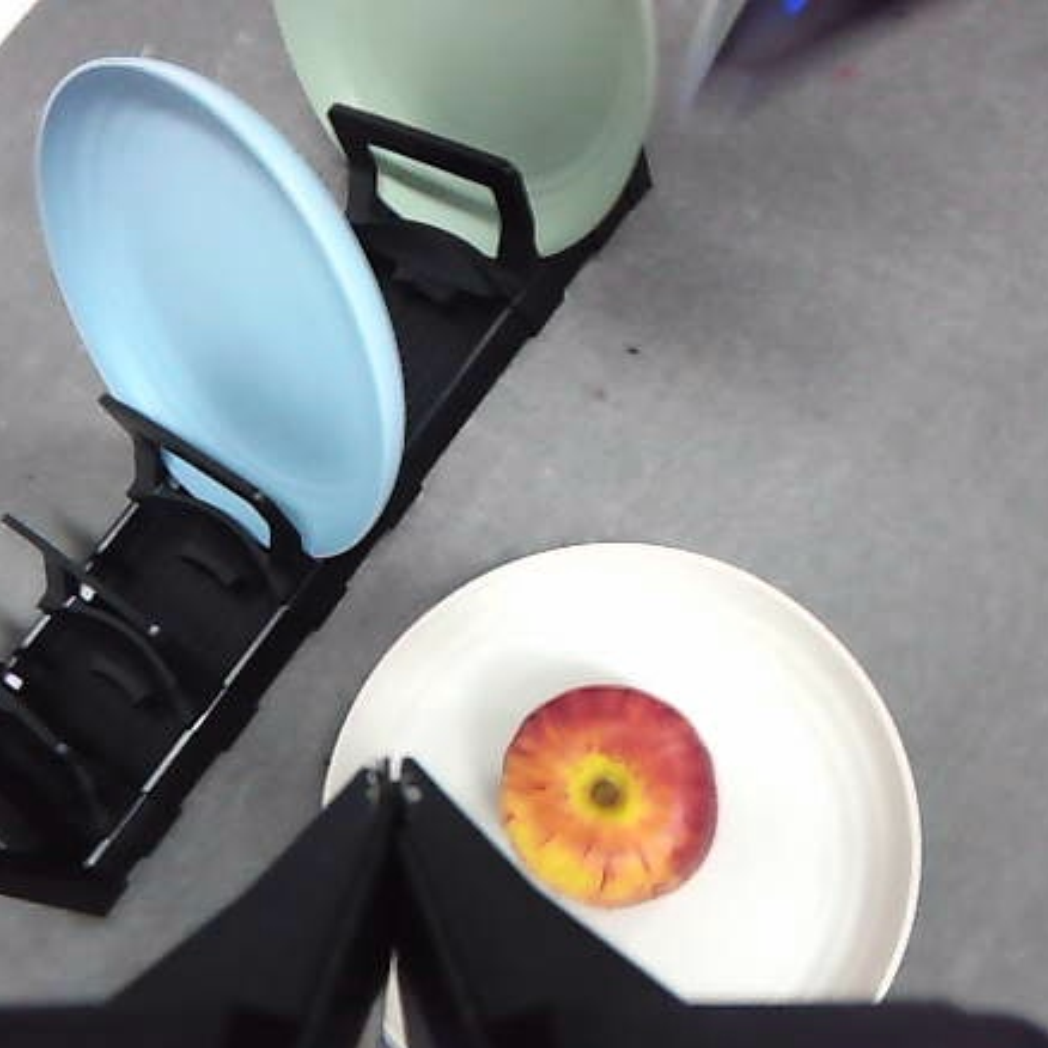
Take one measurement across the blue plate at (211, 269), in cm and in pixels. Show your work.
Physical size ≈ 19.6 cm
Edges: (96, 62), (356, 544)
Apparent size = √((356 - 96)² + (544 - 62)²) = 548 px
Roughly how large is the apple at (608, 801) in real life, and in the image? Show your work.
Physical size ≈ 6.6 cm
Edges: (608, 685), (608, 905)
Apparent size = 905 - 685 = 220 px
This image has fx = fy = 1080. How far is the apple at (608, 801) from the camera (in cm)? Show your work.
Depth = focal length · physical size / apparent size = 1080 · 6.6 / 220 = 32.4 cm
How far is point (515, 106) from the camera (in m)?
0.466
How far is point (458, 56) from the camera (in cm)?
47.3
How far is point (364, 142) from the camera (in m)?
0.499
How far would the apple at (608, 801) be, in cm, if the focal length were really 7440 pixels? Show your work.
Depth = focal length · physical size / apparent size = 7440 · 6.6 / 220 = 223.2 cm
